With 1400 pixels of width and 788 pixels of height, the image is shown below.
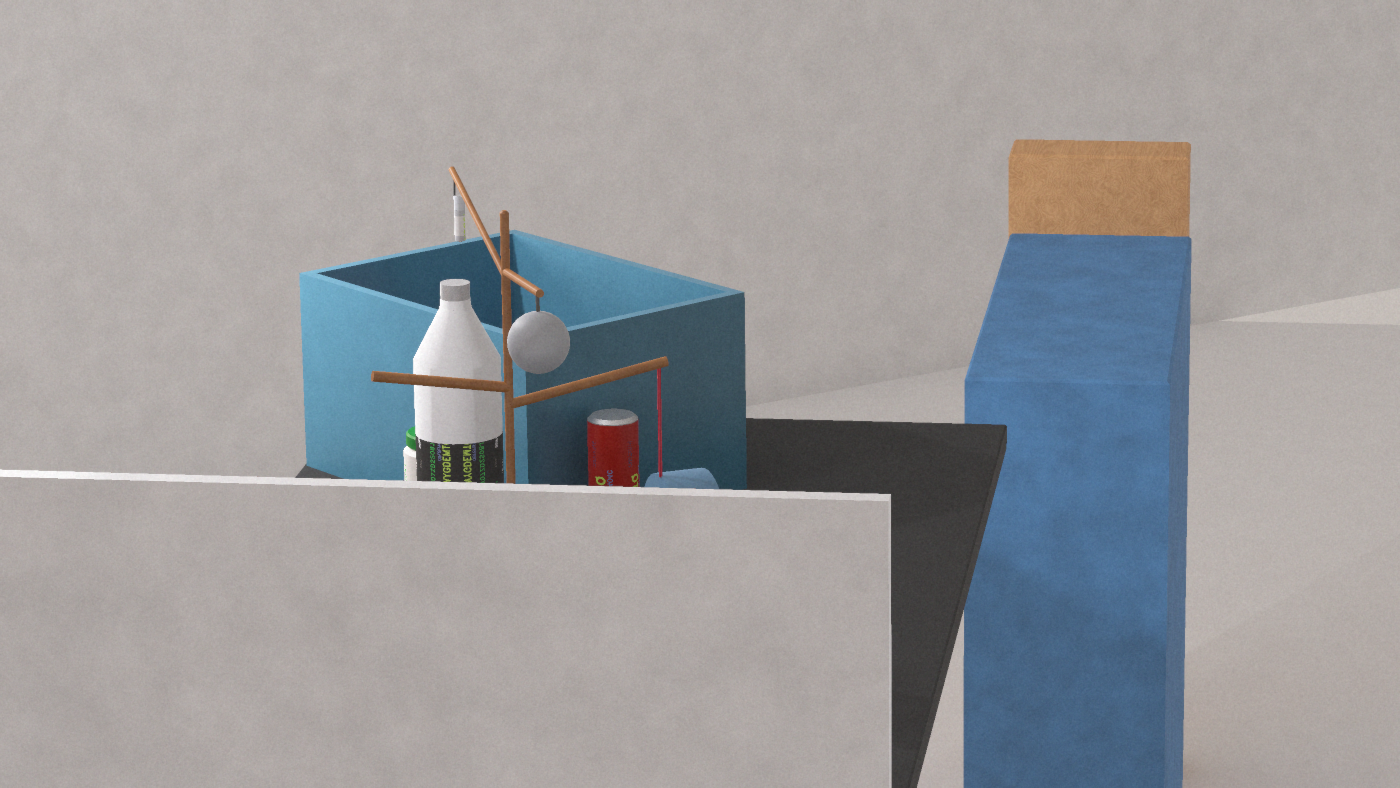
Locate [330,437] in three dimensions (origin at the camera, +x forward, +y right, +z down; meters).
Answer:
(4.943, -0.406, 0.048)

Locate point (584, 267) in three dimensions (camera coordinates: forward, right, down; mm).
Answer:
(5008, -129, -141)

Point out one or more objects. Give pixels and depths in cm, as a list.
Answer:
- ball (538,342): 402.7 cm

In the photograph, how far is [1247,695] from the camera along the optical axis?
22.932 feet

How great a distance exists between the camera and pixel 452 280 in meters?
4.51

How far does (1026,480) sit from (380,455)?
3.184 feet

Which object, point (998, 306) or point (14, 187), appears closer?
point (998, 306)

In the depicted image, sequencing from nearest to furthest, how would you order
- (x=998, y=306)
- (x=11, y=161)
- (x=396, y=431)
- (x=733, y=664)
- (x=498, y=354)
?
1. (x=733, y=664)
2. (x=498, y=354)
3. (x=396, y=431)
4. (x=998, y=306)
5. (x=11, y=161)

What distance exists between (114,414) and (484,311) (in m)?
2.94

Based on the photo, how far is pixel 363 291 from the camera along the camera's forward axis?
4847 millimetres

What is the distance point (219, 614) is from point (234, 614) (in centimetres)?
1.3

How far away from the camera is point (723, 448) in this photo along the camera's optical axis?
484.7 centimetres

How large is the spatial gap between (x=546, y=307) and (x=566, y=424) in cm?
40.3

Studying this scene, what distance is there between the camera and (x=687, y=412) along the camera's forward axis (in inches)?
189.08

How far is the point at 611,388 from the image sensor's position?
472.6 centimetres

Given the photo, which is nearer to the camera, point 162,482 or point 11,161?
point 162,482

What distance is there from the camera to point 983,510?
15.734 feet

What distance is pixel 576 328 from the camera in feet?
15.36
